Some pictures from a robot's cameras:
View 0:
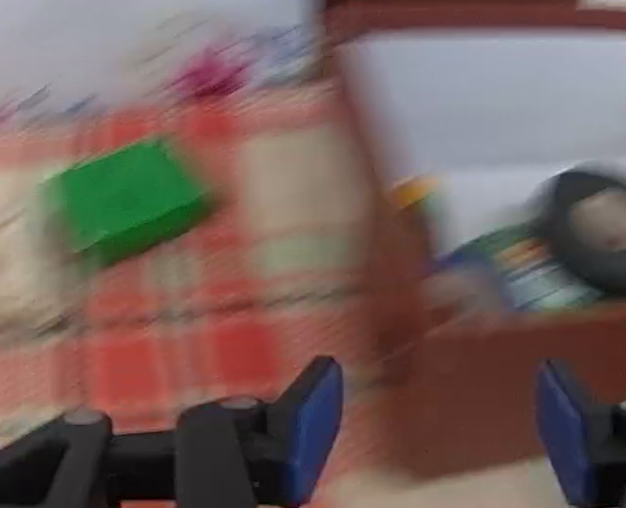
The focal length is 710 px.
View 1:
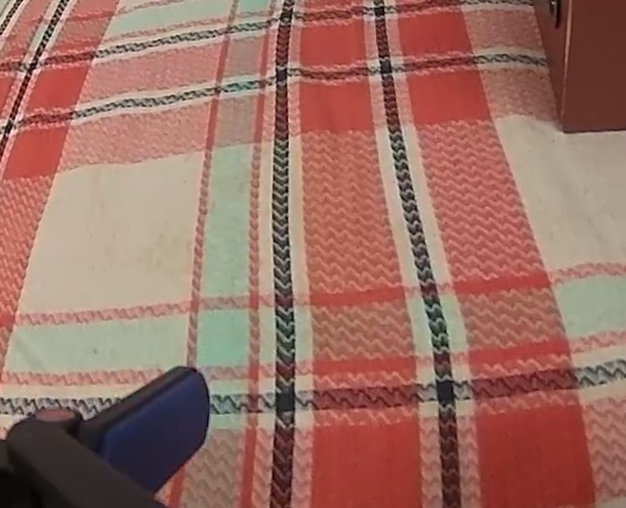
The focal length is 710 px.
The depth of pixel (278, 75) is 32.4 cm.
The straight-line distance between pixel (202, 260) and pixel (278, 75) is 10.5 cm.
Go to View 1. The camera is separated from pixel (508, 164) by 27.0 cm.
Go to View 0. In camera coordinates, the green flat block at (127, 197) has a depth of 33.1 cm.
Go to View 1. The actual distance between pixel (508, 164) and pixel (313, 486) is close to 14.6 cm.
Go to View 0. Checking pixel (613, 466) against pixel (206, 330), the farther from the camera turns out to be pixel (206, 330).
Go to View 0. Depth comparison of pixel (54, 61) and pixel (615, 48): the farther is pixel (54, 61).
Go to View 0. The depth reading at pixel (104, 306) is 31.1 cm.
